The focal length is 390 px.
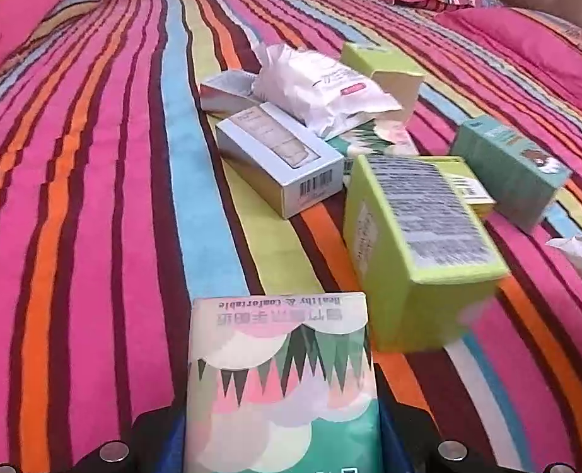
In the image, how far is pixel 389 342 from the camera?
169mm

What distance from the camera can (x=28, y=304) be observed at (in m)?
0.182

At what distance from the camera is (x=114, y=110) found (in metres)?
0.346

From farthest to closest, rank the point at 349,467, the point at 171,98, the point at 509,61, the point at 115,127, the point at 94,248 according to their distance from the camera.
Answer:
1. the point at 509,61
2. the point at 171,98
3. the point at 115,127
4. the point at 94,248
5. the point at 349,467

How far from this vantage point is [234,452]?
0.257 feet

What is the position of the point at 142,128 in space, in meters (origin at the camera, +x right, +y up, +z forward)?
(-0.130, 0.099, 0.319)

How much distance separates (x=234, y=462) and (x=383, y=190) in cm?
13.4

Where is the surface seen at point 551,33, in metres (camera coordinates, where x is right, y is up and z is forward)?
(0.540, 0.448, 0.595)

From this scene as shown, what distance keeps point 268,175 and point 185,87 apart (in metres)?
0.216

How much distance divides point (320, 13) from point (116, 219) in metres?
0.660

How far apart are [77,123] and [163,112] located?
0.090 m

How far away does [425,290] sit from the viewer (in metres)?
0.142

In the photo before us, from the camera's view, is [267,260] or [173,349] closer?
[173,349]

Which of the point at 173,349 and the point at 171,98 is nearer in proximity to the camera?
the point at 173,349

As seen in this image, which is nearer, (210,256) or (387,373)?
(387,373)

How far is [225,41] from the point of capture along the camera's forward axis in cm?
49.9

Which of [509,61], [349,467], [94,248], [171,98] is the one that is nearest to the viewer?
[349,467]

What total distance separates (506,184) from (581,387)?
14.6 centimetres

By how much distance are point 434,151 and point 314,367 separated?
0.270m

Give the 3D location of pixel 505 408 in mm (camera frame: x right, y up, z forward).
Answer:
(106, -80, 155)

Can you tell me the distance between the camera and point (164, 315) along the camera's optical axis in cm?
18.4

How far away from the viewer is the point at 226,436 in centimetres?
8.1

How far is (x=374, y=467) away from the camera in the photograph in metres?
0.078
